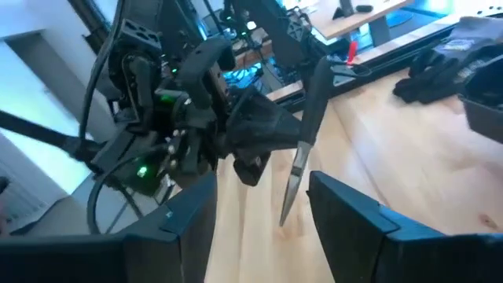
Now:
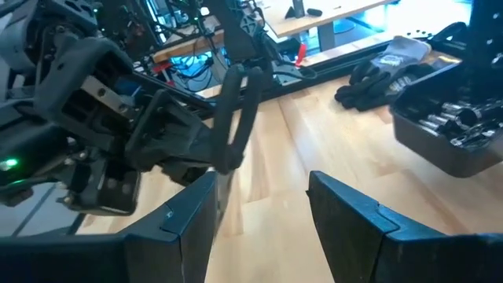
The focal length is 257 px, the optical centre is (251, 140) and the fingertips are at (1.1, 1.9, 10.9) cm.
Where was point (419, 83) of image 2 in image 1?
[494, 63]
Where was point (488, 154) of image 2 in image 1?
out of view
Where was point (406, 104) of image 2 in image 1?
[481, 90]
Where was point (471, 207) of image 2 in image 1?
out of view
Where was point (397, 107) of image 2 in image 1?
[469, 93]
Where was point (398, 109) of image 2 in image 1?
[471, 96]
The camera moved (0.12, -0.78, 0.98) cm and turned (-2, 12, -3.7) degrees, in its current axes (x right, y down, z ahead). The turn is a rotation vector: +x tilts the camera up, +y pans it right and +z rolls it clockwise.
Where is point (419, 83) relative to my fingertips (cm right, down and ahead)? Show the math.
In image 1: (494, 63)
Lens distortion: small
With the camera's turn undone = (494, 63) rotated by (2, -12, 3.7) degrees = (413, 78)
Disparity in x = 413 − 419 = -6 px, too small to triangulate
Depth ≈ 26.9 cm
Right of the camera ≈ 17.9 cm
Down from the camera ≈ -6.0 cm
Offset = (right, down, depth) − fingertips = (17.9, -6.0, 26.9) − (1.1, 1.9, 10.9) = (16.8, -7.9, 16.0) cm
Between the fingers? no
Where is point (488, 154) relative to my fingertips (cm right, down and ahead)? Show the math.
In image 1: out of view, so can't triangulate
Depth ≈ 20.6 cm
Right of the camera ≈ 19.4 cm
Down from the camera ≈ 1.1 cm
Offset = (right, down, depth) − fingertips = (19.4, 1.1, 20.6) − (1.1, 1.9, 10.9) = (18.3, -0.8, 9.7) cm
Between the fingers? no
